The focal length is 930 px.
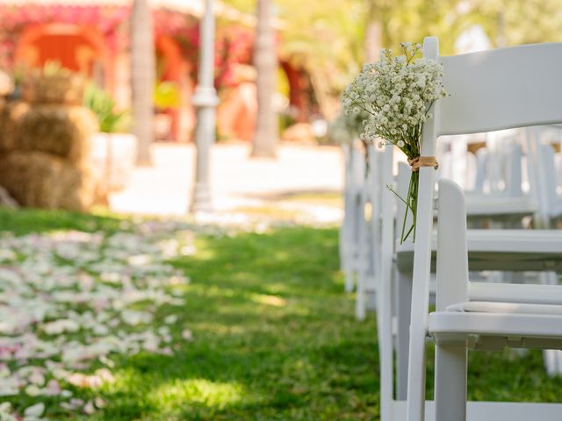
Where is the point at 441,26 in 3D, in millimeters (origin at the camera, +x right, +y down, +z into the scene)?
(4691, -5385, 27172)

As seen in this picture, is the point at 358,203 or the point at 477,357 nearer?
the point at 477,357

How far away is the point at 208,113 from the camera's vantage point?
1091cm

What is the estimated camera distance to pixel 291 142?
27203 mm

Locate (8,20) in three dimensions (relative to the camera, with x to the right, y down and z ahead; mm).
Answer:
(-6774, -4724, 23062)

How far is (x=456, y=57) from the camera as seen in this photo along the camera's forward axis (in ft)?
6.88

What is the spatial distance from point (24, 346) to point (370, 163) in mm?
1766

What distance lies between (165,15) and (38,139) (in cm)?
1350

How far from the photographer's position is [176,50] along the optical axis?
24312 millimetres

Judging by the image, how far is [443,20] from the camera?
26.1 m

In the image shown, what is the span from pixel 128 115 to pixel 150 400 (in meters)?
10.4

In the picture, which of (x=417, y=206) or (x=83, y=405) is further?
(x=83, y=405)

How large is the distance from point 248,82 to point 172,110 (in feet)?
7.77

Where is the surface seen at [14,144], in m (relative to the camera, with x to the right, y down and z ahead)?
(-2.99, -0.74, 10.41)

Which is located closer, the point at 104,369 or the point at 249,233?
the point at 104,369

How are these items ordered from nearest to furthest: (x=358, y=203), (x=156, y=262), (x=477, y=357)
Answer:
1. (x=477, y=357)
2. (x=358, y=203)
3. (x=156, y=262)

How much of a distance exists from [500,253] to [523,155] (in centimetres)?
200

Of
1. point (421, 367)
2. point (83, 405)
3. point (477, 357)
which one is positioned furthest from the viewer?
point (477, 357)

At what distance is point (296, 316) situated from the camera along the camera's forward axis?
5113mm

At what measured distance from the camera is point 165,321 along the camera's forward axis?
482cm

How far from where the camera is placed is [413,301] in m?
1.95

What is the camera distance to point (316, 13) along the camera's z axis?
28297mm

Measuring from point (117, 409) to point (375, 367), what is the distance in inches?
46.8
